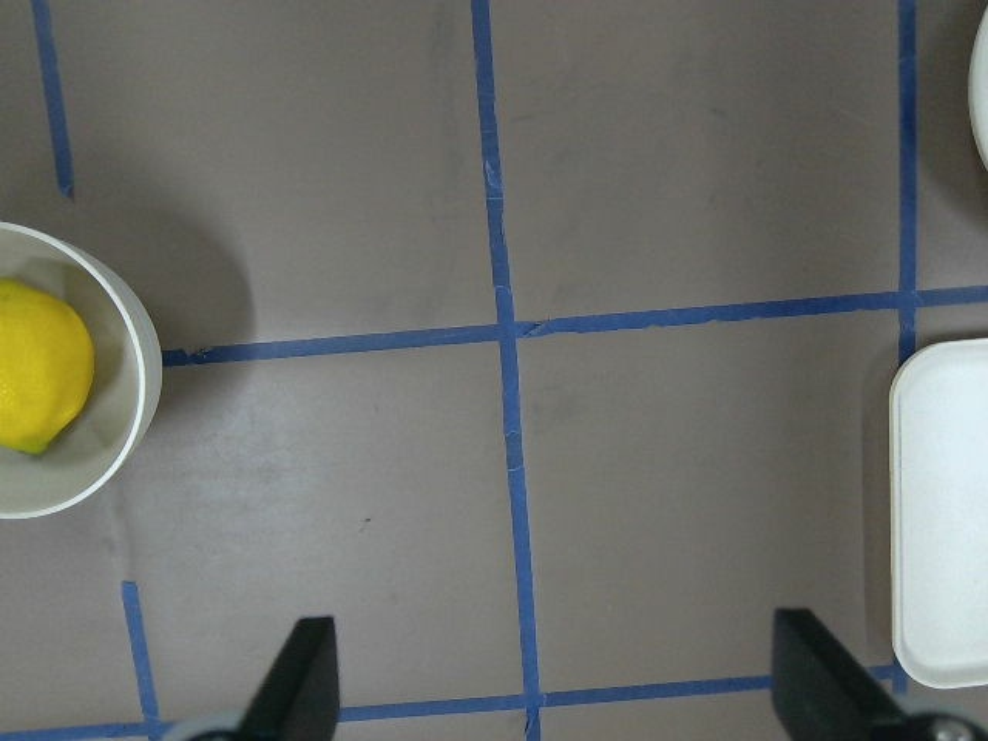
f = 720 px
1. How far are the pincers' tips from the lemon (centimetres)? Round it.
33 cm.
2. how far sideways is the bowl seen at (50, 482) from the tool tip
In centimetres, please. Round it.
Left: 26 cm.
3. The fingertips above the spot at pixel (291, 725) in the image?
Yes.
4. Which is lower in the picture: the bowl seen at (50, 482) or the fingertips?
The fingertips.
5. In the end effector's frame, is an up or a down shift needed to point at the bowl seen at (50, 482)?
Down.
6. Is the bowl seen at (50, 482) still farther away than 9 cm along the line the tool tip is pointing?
Yes.
